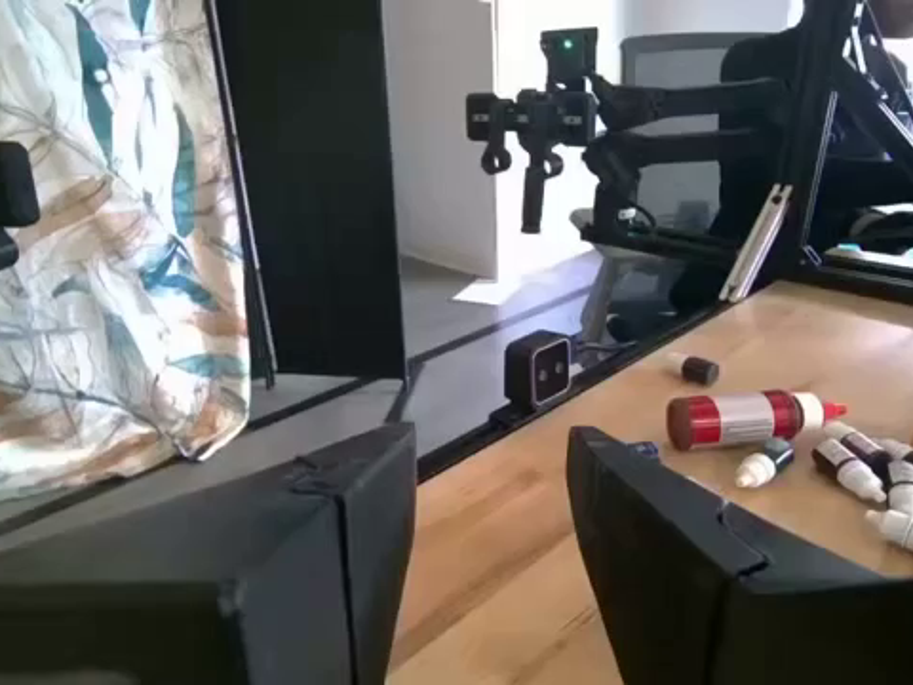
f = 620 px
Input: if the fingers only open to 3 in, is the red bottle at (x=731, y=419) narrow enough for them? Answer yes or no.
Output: Yes
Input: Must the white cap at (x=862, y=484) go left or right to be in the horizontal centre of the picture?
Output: left
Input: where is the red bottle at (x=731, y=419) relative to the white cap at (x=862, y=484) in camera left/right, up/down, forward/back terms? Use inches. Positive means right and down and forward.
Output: [-2.2, -1.3, +1.7]
